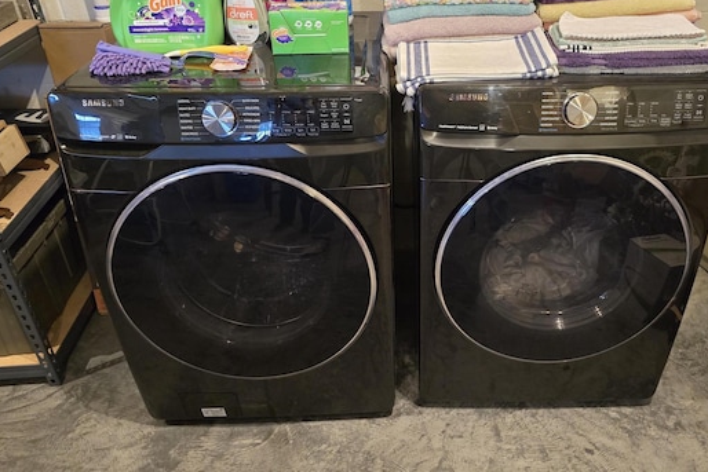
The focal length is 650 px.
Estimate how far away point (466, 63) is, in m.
1.29
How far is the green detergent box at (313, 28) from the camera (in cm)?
135.3
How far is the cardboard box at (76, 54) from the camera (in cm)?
172.5
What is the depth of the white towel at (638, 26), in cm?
134.2
